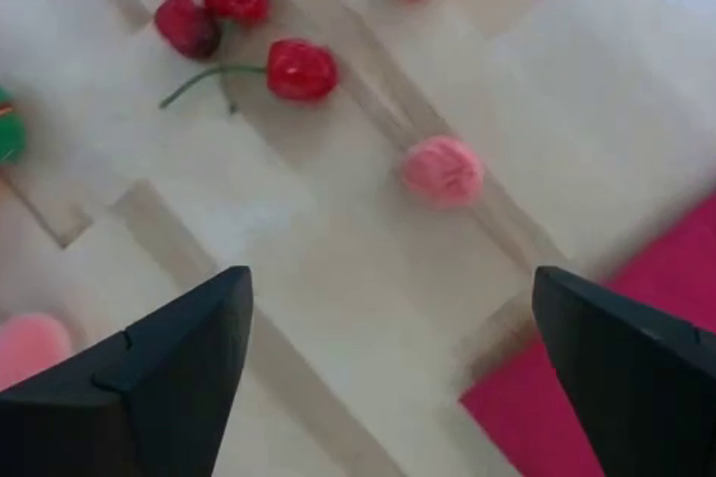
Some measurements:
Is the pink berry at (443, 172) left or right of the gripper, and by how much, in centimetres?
1.8 to the right
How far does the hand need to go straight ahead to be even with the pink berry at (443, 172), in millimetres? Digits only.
66
